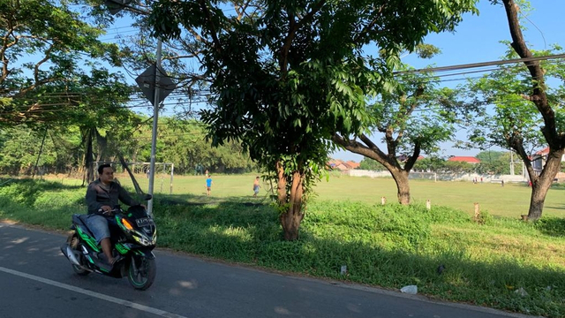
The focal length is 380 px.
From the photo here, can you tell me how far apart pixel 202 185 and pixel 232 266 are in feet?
81.6

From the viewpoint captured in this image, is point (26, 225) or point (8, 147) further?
point (8, 147)

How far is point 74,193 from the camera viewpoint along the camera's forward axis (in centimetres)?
1753

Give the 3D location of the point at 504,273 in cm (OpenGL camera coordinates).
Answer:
(328, -169, -554)

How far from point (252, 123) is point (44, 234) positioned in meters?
6.33

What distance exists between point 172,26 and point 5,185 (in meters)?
18.8

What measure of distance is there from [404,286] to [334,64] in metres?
3.59

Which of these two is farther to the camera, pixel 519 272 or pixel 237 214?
pixel 237 214

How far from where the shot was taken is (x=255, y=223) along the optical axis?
1145 cm

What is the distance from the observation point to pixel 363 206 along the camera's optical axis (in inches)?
625

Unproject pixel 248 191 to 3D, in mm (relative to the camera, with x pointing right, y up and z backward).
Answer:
(-2521, -2390, -27828)

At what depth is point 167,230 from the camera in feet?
30.9

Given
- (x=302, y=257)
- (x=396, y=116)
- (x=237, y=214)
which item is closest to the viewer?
(x=302, y=257)

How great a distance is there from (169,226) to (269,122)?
16.8 feet

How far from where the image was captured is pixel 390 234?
11977 mm

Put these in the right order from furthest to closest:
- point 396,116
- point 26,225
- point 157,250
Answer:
point 396,116 → point 26,225 → point 157,250

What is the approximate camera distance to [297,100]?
230 inches

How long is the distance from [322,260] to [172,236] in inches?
155

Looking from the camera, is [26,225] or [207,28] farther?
[26,225]

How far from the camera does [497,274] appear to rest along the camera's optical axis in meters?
5.51

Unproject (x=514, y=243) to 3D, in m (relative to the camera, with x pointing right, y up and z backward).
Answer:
(6.82, -2.48, -11.04)

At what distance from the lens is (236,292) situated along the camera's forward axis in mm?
4922

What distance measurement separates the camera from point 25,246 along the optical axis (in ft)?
24.8
